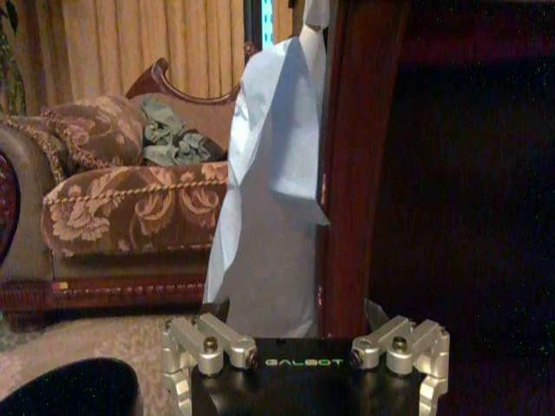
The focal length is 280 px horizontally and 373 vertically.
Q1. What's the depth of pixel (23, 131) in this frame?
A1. About 97.3 cm from the camera.

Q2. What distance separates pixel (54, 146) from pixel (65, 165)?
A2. I get 6.3 cm.

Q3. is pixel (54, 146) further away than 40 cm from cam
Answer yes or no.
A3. Yes

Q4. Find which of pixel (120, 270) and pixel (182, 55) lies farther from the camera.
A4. That's pixel (182, 55).

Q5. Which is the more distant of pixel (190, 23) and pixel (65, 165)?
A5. I'd go with pixel (190, 23).

